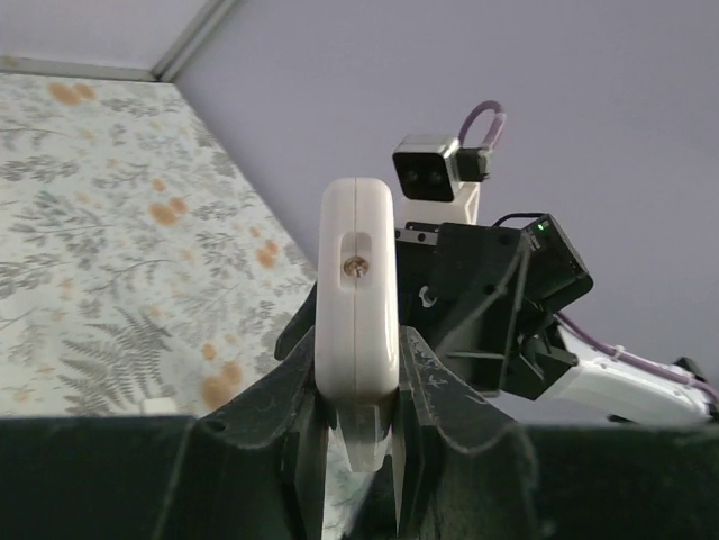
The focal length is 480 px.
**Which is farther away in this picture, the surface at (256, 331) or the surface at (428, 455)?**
surface at (256, 331)

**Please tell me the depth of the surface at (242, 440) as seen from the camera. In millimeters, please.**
68

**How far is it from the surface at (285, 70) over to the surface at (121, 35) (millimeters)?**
254

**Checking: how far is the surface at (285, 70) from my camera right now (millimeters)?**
838

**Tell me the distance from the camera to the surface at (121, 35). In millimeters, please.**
743

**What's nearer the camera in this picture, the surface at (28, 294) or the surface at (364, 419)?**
surface at (364, 419)

